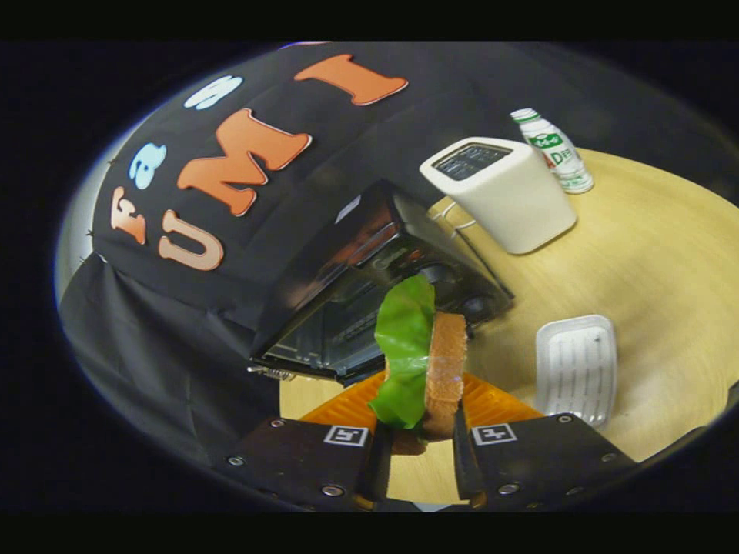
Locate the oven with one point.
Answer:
[376, 285]

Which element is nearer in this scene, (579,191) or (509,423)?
(509,423)

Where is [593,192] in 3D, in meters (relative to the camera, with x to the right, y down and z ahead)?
(0.317, -0.153, 0.241)

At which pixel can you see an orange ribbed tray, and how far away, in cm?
(487, 400), 8.8 cm

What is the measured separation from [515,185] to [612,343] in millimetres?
208

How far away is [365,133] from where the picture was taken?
0.505 m

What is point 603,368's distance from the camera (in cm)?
13.7

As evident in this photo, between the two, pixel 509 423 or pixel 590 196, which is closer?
pixel 509 423

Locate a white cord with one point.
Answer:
[469, 224]

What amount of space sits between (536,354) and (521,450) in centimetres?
20.5

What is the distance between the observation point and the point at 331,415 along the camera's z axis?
8.9 centimetres

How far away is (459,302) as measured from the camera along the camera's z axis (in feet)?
0.749

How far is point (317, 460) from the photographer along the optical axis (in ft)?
0.180

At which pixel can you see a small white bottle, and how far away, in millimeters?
[555,151], 233 millimeters

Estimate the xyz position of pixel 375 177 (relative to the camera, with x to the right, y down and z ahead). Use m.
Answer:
(0.004, -0.280, 0.578)

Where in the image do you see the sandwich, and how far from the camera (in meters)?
(422, 362), 0.103 meters

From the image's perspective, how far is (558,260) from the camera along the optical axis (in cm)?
24.2

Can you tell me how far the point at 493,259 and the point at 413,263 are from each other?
199 millimetres

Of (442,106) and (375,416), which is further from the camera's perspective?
(442,106)

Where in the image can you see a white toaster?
(502, 193)

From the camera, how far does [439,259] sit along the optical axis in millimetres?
190

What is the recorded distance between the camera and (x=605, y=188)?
22.4 cm

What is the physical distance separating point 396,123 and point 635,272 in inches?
22.41
